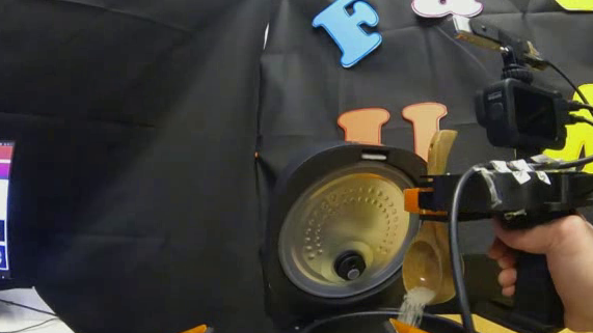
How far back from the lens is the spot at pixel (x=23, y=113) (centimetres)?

61.1 cm.

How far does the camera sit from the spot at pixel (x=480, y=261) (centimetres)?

66.5 cm.

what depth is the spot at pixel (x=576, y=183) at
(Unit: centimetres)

14.9 cm.

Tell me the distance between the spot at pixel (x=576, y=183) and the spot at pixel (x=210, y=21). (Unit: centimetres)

114.1 cm.

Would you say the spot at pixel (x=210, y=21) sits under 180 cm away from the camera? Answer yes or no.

Yes.

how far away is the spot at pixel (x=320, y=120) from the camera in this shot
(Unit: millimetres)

995 mm.

